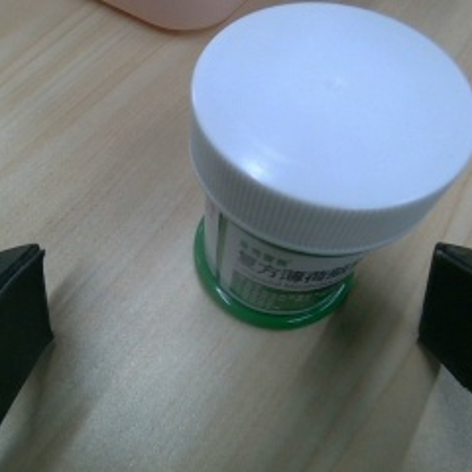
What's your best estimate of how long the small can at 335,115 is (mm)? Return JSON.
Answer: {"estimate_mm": 64}
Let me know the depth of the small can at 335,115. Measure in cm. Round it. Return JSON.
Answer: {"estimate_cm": 6}
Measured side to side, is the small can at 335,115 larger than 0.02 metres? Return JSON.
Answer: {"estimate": true}
